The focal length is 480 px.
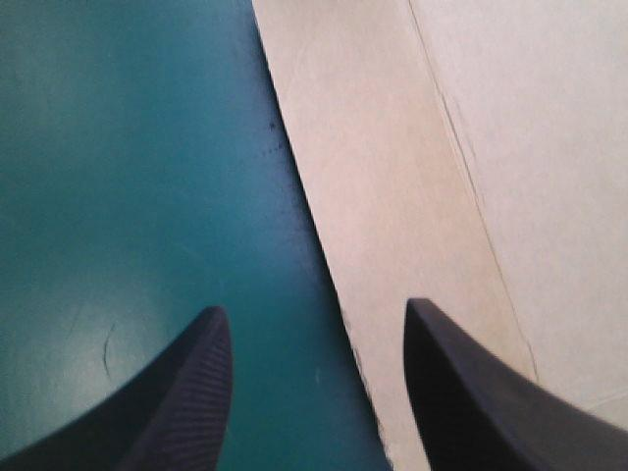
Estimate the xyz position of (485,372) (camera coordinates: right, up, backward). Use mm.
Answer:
(30, -27, -83)

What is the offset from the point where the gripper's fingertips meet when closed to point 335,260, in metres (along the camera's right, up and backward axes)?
(0.012, 0.004, -0.151)

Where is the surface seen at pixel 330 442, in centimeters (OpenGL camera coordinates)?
(1.1, -12.3, -25.9)

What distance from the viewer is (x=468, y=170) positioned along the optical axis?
0.910 ft

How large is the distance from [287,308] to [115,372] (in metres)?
0.098

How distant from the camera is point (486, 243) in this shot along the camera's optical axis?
10.72 inches

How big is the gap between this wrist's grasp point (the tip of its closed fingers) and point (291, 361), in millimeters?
153

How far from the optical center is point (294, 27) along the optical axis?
0.289 metres

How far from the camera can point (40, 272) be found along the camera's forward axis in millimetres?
271

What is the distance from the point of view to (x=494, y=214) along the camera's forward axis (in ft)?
0.899

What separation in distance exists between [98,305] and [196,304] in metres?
0.054

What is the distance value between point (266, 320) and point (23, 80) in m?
0.199

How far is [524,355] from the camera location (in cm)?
26.5

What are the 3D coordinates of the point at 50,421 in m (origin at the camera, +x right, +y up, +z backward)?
(-0.138, -0.112, -0.261)

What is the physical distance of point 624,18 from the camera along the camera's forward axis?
0.944 ft

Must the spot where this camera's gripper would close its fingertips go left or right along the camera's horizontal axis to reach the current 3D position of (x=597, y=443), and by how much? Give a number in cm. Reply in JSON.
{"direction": "right", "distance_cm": 3.4}

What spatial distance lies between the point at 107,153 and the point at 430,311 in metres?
0.230

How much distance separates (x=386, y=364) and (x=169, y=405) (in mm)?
205

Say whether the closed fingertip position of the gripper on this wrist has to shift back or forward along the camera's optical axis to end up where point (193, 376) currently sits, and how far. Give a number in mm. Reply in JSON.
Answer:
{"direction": "back", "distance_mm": 31}

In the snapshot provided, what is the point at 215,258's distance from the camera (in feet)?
0.892

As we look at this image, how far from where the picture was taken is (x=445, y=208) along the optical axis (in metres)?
0.275
